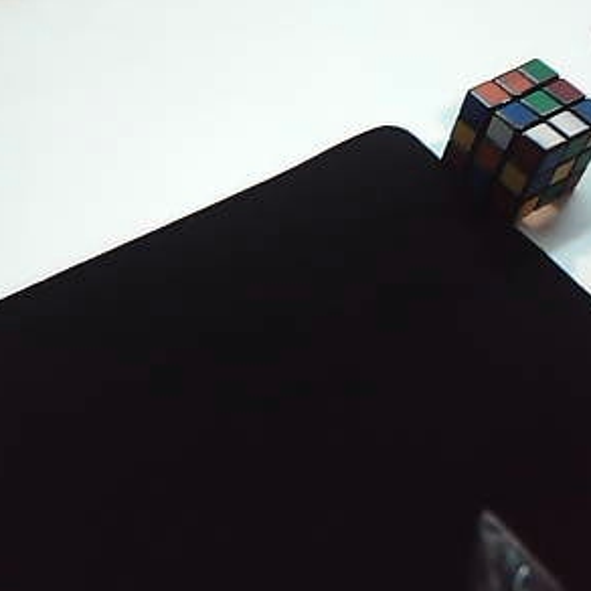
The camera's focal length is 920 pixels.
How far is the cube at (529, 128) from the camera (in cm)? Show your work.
Physical span: about 8.4 cm
Endpoints: (474, 202), (566, 81)
Apparent span = sqrt((566 - 474)^2 + (202 - 81)^2) = 152 px
Distance = focal length * physical span / apparent span = 920 * 8.4 / 152 = 50.8 cm
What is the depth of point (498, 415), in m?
0.431
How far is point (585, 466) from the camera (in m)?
0.418
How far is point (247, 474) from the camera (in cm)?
39.9
